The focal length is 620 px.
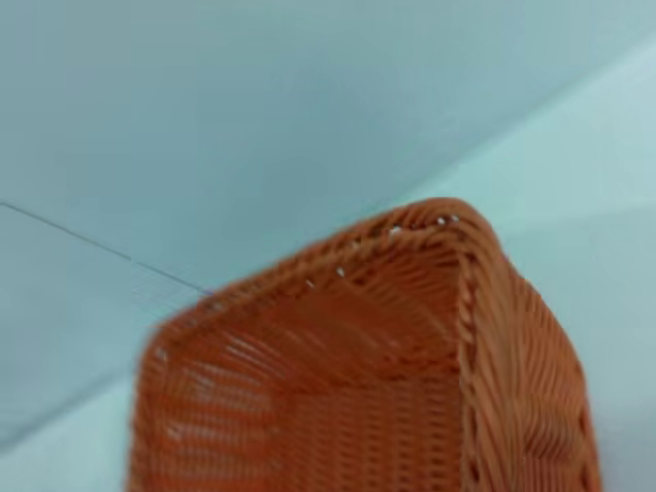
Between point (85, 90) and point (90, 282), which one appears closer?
point (85, 90)

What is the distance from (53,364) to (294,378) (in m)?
0.322

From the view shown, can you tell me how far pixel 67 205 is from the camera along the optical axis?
44.7 cm

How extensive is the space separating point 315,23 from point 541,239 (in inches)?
7.44

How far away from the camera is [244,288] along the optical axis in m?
0.367

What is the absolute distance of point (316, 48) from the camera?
1.192 feet

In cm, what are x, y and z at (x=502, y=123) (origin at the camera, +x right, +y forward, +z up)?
(11.9, 44.3, 8.8)

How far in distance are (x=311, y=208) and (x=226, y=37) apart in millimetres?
159

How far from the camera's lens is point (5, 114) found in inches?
14.92

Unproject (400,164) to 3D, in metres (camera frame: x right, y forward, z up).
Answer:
(0.048, 0.452, 0.061)

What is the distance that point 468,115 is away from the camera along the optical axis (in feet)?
1.397

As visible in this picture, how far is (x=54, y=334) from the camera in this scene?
58.0 cm

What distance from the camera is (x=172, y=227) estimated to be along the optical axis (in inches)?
18.87

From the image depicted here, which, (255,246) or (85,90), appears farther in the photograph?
(255,246)

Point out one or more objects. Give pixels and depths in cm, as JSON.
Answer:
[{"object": "orange basket", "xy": [410, 359], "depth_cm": 38.3}]

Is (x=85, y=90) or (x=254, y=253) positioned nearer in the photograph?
(x=85, y=90)

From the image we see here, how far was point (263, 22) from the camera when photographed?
346mm

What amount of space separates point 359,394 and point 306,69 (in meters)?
0.208
